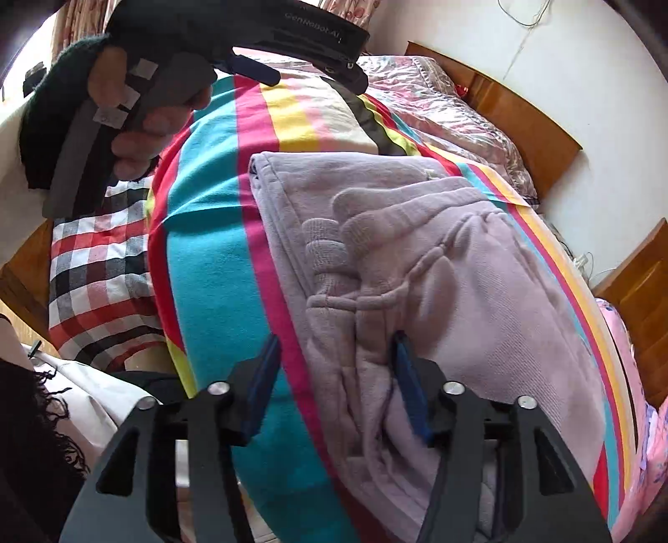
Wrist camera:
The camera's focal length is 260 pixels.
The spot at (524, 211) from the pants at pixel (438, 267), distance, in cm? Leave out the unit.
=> 40
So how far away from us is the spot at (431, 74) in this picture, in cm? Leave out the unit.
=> 116
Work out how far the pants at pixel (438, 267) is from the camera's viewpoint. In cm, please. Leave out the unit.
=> 13
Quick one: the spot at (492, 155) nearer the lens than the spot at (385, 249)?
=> No
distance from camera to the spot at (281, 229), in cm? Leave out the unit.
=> 16
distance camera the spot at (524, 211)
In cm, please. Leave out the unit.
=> 38
